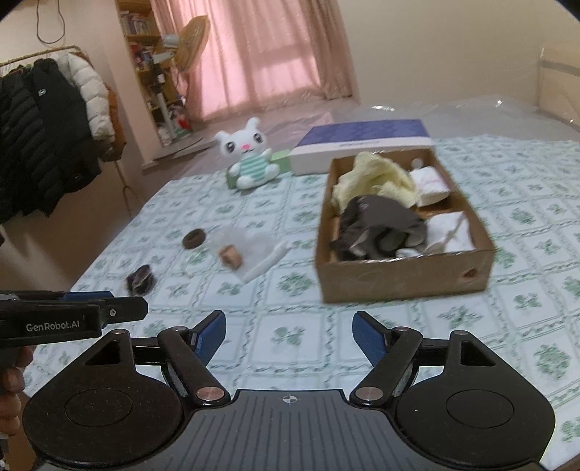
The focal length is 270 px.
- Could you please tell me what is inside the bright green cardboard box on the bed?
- The open cardboard box is actually brown, and it holds several pieces of fabric in pale yellow, dark grey and white.
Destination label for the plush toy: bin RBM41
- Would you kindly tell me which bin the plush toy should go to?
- The plush toy should go to bin RBM41.
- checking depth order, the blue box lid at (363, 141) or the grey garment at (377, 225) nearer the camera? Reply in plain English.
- Of the blue box lid at (363, 141) and the grey garment at (377, 225), the one in front from the camera's view is the grey garment.
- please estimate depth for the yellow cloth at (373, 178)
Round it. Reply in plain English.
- The yellow cloth at (373, 178) is at a depth of 45 cm.
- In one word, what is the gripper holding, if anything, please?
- Nothing
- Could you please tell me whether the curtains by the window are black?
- No, the curtains are pink.
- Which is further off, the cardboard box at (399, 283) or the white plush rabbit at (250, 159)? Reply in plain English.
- Ranking the cardboard box at (399, 283) and the white plush rabbit at (250, 159) by depth, the farther comes out as the white plush rabbit.
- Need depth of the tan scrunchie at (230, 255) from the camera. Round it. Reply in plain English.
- Seen from the camera, the tan scrunchie at (230, 255) lies at a depth of 42 cm.
